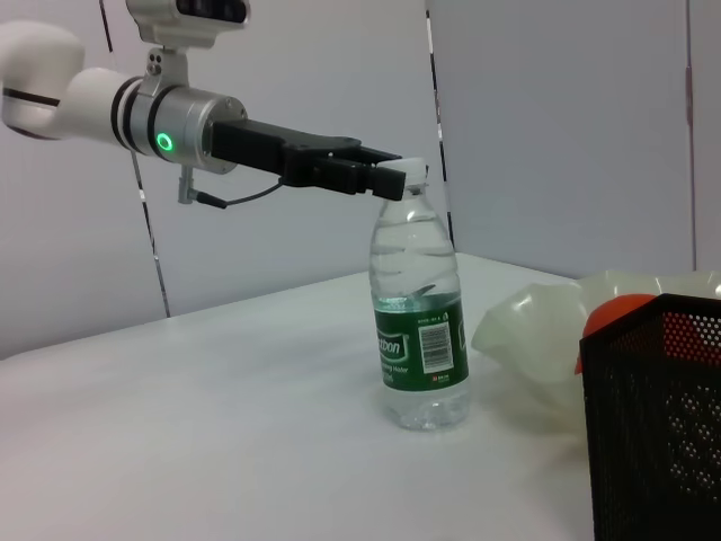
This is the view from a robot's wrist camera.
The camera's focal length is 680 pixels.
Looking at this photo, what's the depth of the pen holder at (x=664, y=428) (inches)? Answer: I'd say 10.5 inches.
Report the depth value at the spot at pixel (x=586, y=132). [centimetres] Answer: It's roughly 70.1 centimetres from the lens.
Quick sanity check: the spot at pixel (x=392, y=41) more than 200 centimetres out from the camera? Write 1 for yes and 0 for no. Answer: 0
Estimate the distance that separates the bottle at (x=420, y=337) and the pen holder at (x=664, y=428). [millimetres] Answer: Just about 187 millimetres.
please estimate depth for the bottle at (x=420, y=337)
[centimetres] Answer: Roughly 43.5 centimetres from the viewpoint.
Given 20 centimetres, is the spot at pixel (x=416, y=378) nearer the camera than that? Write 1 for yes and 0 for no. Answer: 0
